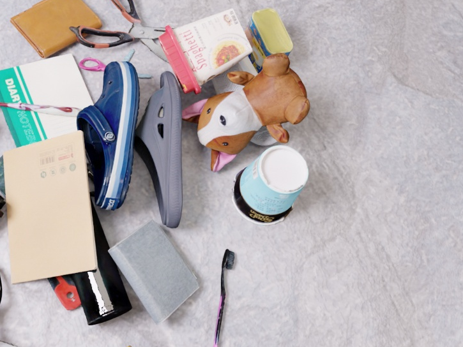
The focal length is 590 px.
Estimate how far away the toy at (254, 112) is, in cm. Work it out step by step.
Edges: (197, 134), (306, 89)
Physical span across the view ≈ 18.7 cm
Span in pixels = √((306 − 197)² + (134 − 89)²) = 118 px
Distance = focal length × physical span ÷ span in pixels = 590 × 18.7 ÷ 118 = 93.5 cm
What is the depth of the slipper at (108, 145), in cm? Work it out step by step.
Edges: (116, 61), (100, 208)
Physical span across the view ≈ 23.3 cm
Span in pixels = √((116 − 100)² + (208 − 61)²) = 148 px
Distance = focal length × physical span ÷ span in pixels = 590 × 23.3 ÷ 148 = 92.9 cm
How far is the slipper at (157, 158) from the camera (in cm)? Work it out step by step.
Edges: (166, 71), (166, 226)
Physical span across the view ≈ 25.0 cm
Span in pixels = 226 − 71 = 155 px
Distance = focal length × physical span ÷ span in pixels = 590 × 25.0 ÷ 155 = 95.2 cm
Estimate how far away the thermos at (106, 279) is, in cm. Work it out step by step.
Edges: (90, 191), (129, 310)
Physical span across the view ≈ 18.9 cm
Span in pixels = √((129 − 90)² + (310 − 191)²) = 125 px
Distance = focal length × physical span ÷ span in pixels = 590 × 18.9 ÷ 125 = 89.2 cm
